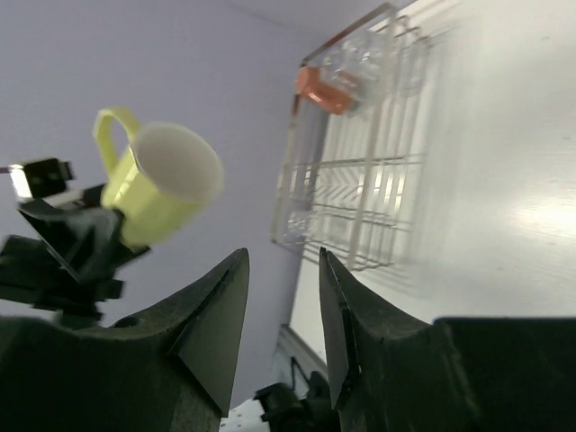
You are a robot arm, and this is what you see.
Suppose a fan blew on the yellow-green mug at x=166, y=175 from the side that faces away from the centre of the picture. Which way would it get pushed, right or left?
right
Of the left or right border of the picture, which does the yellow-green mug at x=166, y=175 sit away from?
right
